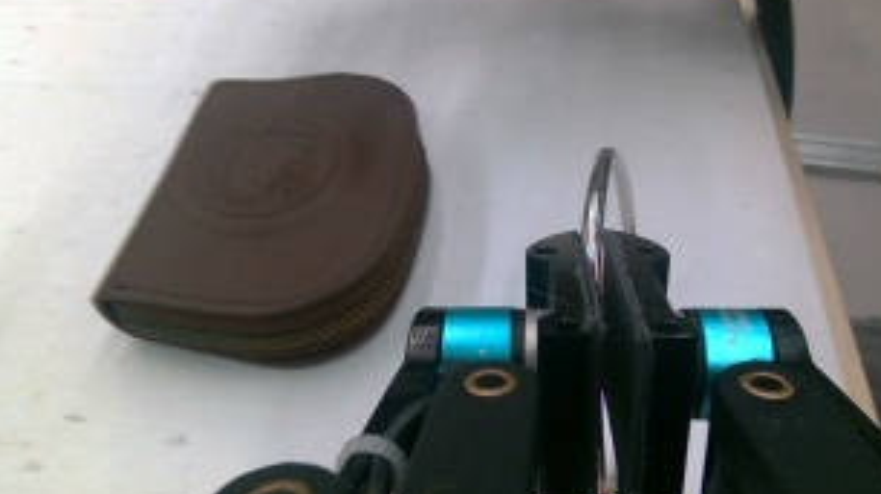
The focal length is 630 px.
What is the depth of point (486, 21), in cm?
29.7
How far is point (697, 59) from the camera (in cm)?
28.2
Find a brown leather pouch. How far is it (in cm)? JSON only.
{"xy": [258, 273], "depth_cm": 17.4}
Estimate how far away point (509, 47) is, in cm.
28.5
